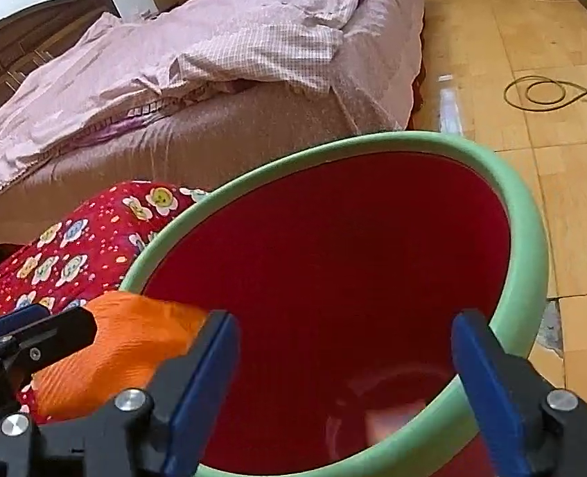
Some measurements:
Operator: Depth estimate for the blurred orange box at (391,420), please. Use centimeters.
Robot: 34.3
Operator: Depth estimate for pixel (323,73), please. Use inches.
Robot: 28.0
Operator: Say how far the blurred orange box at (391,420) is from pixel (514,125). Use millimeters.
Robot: 1079
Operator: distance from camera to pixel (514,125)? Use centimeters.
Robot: 111.4
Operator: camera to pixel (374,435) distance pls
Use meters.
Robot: 0.337
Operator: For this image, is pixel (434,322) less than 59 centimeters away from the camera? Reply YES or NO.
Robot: YES
